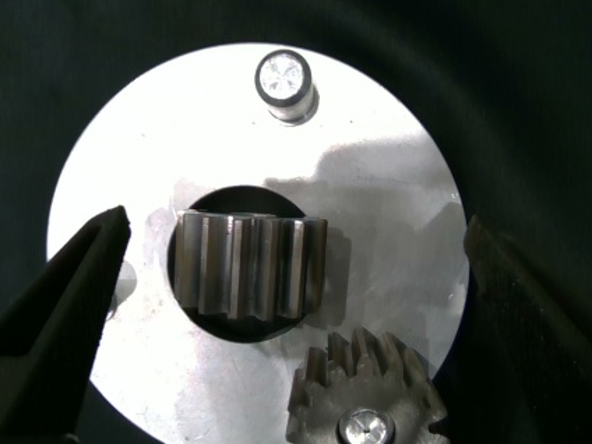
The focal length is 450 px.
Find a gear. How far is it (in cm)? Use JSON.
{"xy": [366, 407], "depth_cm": 11.1}
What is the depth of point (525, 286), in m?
0.09
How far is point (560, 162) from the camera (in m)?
0.13
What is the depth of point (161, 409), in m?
0.15
